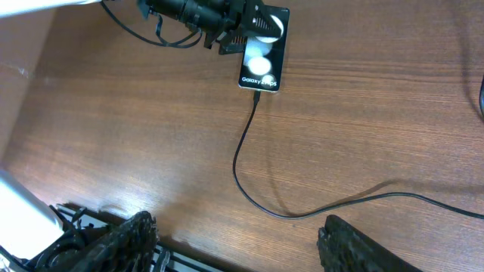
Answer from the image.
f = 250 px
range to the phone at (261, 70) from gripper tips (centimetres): 37.5
